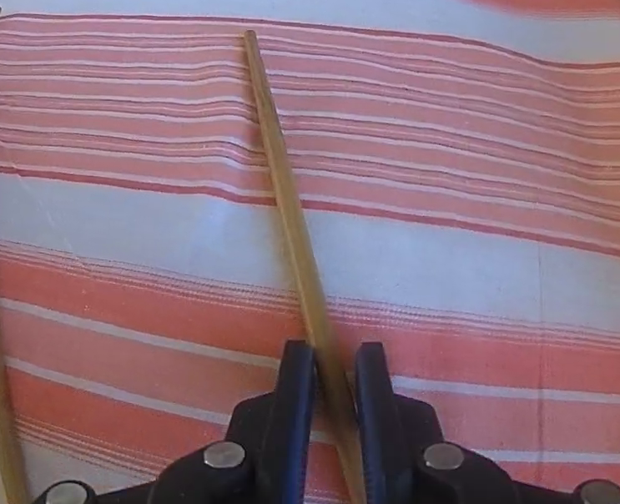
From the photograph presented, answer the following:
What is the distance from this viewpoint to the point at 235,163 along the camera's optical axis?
0.156m

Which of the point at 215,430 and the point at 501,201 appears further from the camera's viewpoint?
the point at 501,201

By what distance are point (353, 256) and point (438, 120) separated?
0.057 metres

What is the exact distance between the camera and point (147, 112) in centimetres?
16.7

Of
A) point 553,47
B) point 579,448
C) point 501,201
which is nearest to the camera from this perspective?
point 579,448

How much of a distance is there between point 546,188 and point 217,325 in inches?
4.24

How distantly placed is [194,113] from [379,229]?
74mm

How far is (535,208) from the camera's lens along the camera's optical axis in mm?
146

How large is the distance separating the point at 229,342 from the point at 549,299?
89 millimetres

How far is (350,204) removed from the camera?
0.148 metres

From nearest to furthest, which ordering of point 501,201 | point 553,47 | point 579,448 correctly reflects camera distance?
1. point 579,448
2. point 501,201
3. point 553,47

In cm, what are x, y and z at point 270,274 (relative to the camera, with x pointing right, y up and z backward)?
(-1.1, -0.6, -14.0)

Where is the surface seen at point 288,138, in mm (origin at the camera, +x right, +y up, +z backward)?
(-7, 36, -160)

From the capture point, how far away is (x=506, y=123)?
16.0cm

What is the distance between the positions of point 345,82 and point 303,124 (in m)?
0.023

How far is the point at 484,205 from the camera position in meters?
0.147

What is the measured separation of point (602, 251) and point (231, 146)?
121 millimetres

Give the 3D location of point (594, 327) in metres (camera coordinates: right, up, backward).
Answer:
(0.080, -0.022, -0.128)

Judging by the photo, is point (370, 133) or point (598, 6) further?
point (598, 6)

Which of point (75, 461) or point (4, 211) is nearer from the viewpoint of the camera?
point (75, 461)

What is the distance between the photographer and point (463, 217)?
0.145m

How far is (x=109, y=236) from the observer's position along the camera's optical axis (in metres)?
0.146

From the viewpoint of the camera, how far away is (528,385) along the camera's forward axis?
0.123m
